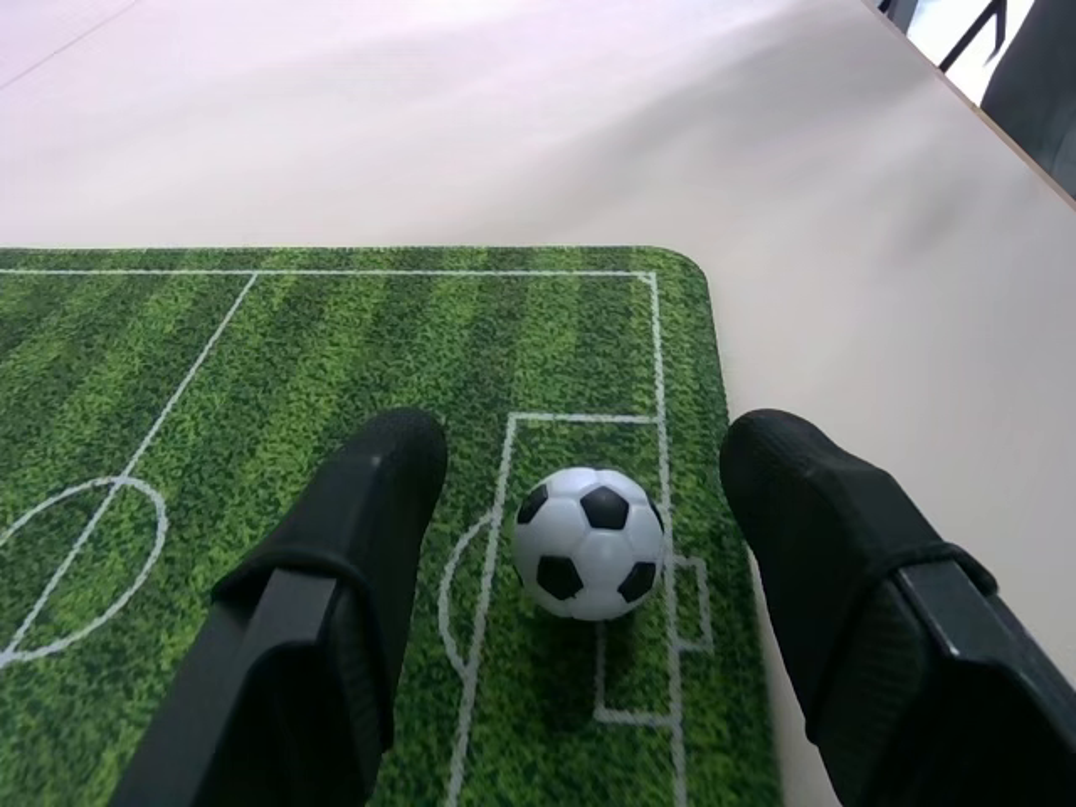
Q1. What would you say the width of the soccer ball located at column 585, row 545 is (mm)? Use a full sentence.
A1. Side to side, the width of the soccer ball located at column 585, row 545 is about 23 mm.

